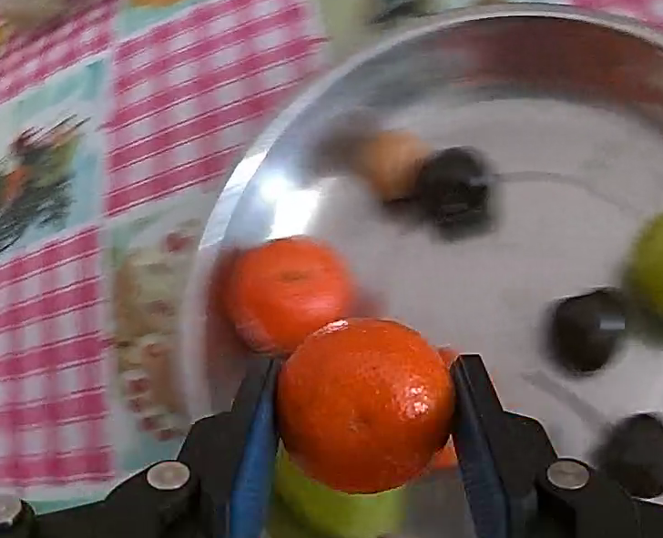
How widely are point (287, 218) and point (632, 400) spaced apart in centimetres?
14.4

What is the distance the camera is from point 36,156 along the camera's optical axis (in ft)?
0.97

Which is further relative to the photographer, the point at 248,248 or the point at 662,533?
the point at 248,248

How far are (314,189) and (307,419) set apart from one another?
0.13m

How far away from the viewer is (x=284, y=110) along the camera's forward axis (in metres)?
0.21

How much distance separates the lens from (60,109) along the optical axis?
0.997 feet

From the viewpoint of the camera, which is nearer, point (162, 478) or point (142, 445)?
point (162, 478)

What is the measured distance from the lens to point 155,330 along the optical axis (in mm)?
230

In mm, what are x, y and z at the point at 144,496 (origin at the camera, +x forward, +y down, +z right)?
(75, 34, -28)

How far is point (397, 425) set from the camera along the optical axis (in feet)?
0.33

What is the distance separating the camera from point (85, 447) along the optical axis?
8.69 inches

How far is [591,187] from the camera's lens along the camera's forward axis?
0.641 feet

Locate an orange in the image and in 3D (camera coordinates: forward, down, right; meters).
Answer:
[363,404], at (0.101, 0.025, 0.006)

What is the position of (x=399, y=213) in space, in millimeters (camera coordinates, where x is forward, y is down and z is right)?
(215, -21, 26)

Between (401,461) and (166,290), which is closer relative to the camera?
(401,461)

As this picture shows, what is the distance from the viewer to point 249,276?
186mm

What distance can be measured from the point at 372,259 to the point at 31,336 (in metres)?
0.17

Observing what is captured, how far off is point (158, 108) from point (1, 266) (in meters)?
0.13
